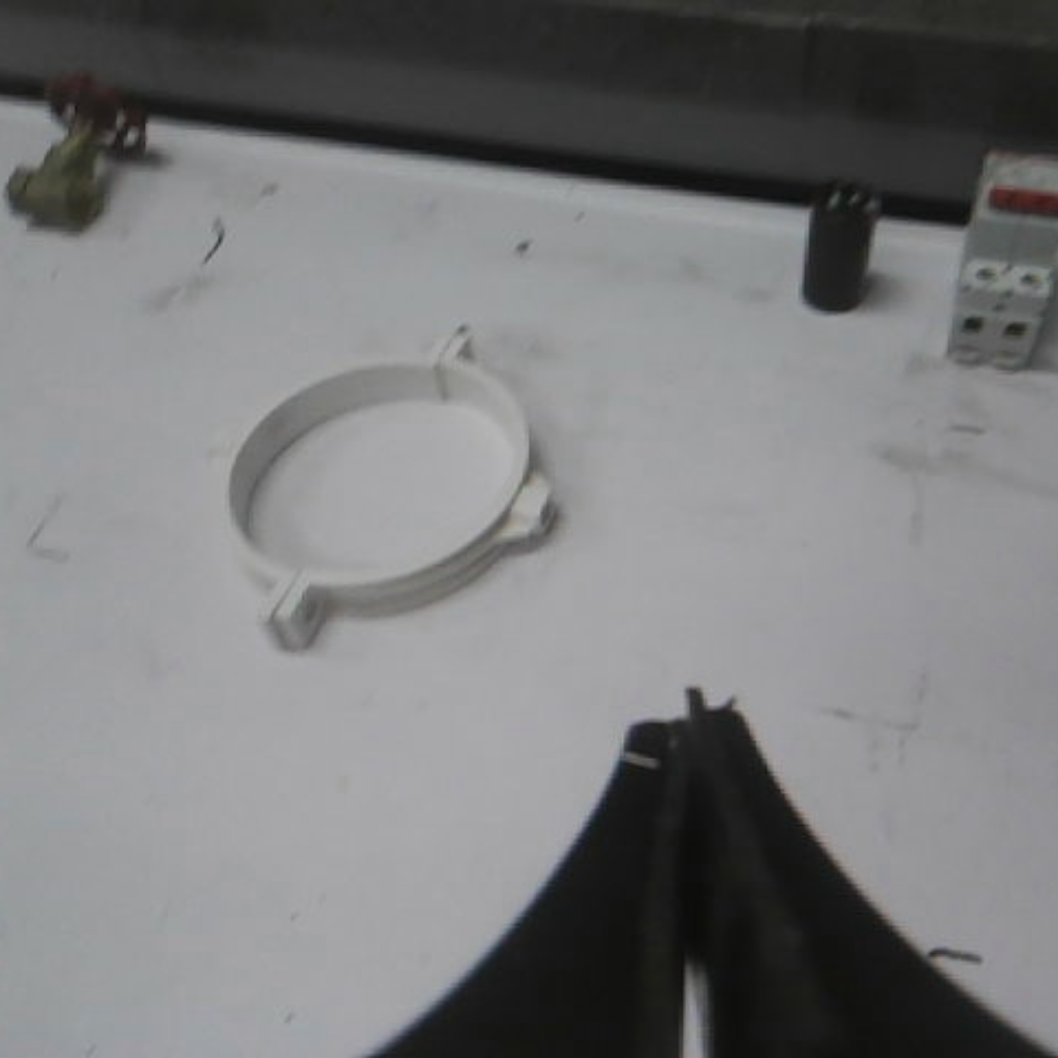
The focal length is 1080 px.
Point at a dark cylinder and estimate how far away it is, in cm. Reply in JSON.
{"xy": [847, 208], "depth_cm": 46.9}
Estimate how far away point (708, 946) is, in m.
0.09
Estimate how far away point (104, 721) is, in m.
0.38
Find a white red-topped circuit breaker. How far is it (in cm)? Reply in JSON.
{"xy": [1023, 188], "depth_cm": 44.0}
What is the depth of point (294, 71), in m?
0.57
